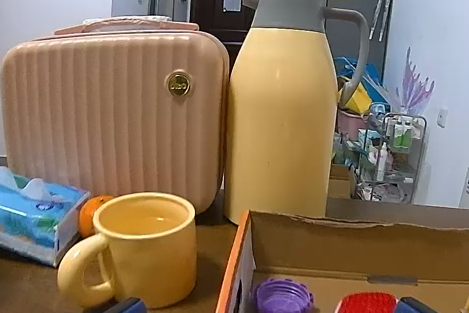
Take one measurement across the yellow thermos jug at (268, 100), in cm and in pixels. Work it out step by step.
Physical size ≈ 13.7 cm
Edges: (229, 94), (337, 111)
Size in the image = √((337 - 229)² + (111 - 94)²) = 109 px
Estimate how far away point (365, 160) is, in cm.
228.0
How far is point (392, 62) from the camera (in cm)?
260.6
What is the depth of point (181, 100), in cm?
42.6
